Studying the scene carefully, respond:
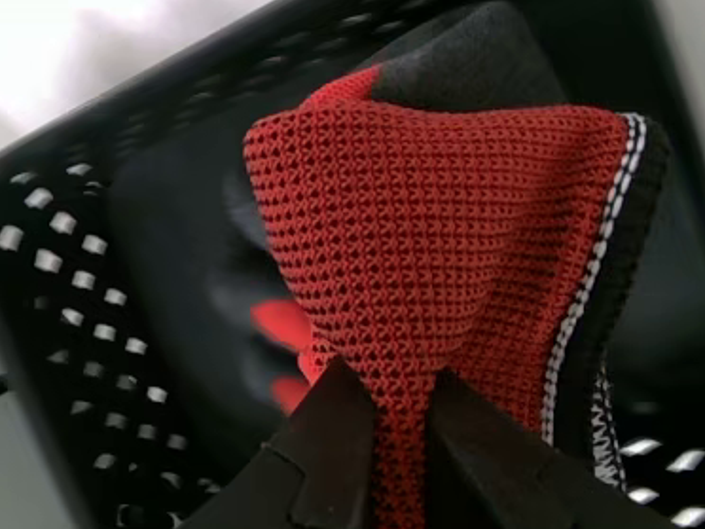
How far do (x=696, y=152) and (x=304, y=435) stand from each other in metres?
0.150

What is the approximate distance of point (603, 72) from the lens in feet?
0.622

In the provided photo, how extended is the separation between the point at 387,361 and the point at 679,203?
0.129m

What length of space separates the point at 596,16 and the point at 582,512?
0.506ft

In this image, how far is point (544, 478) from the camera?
6.9cm

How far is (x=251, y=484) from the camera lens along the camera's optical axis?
0.066m

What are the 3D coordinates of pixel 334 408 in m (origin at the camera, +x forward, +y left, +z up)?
(0.085, 0.002, -0.016)

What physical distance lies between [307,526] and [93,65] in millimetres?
216

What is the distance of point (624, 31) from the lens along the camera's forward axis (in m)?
0.184

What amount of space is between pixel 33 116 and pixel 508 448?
0.762 feet

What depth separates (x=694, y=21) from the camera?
7.01 inches

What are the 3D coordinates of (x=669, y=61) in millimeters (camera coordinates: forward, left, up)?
(183, -78, 50)

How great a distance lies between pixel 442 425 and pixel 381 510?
16 millimetres

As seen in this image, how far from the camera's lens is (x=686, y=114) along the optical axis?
18.5cm

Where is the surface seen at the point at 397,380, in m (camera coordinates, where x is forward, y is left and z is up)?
(0.097, -0.006, -0.015)

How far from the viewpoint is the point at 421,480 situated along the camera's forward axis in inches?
3.41

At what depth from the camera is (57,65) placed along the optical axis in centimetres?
24.3

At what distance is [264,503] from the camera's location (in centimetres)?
6.3
